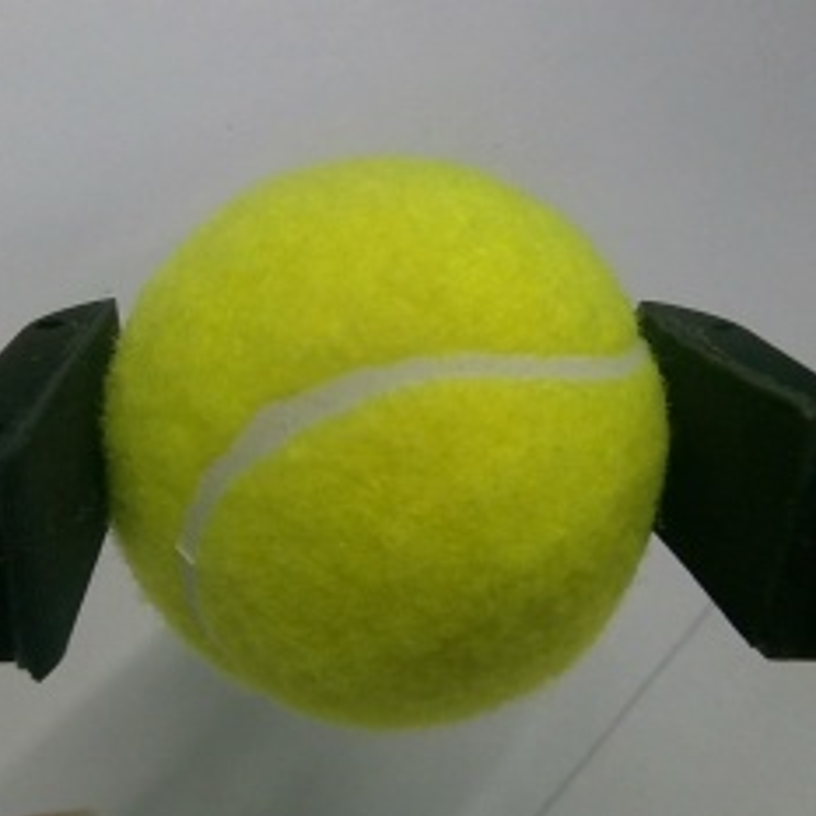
the yellow-green tennis ball near [383, 425] measured width	0.07 meters
